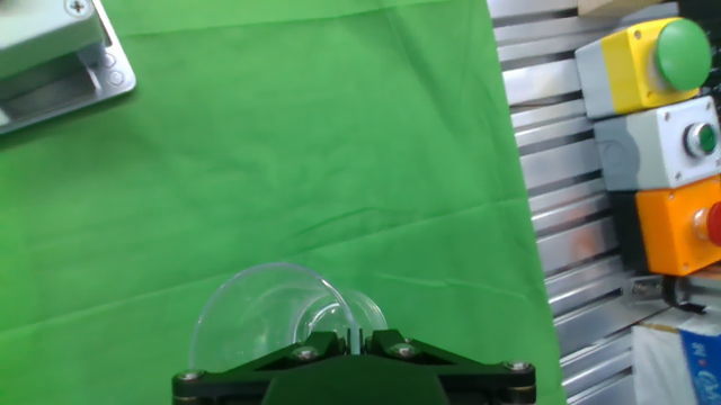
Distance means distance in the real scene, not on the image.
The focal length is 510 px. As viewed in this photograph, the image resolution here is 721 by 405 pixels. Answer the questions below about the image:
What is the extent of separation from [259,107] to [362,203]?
11.0cm

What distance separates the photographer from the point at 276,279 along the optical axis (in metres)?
0.380

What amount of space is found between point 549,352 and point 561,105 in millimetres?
233

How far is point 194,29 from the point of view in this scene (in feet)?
1.216

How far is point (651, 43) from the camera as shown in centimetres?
43.4

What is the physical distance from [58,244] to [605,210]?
472 millimetres

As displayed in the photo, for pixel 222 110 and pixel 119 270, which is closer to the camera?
pixel 119 270

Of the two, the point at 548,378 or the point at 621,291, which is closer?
the point at 548,378

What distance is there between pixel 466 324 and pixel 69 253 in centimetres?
31.2

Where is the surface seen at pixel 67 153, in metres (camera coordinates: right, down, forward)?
(-0.197, -0.030, 0.340)

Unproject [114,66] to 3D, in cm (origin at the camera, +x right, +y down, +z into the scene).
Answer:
(-16.8, -8.8, 34.4)

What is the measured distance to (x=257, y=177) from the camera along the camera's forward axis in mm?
384

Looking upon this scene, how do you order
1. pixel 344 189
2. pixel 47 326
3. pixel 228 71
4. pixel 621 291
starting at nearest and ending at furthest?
pixel 47 326, pixel 228 71, pixel 344 189, pixel 621 291

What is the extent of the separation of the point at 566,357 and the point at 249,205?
33.1cm

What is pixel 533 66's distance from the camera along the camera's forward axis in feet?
1.569

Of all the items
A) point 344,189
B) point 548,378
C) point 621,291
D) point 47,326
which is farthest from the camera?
point 621,291

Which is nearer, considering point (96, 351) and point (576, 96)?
point (96, 351)

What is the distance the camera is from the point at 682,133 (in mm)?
441

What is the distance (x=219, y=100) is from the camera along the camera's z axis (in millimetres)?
376

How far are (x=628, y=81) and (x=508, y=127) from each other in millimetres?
108

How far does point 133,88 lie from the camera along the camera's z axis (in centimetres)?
35.0

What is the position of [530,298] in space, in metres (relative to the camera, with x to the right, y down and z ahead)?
(0.152, 0.092, 0.465)

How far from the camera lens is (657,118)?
43.5 cm
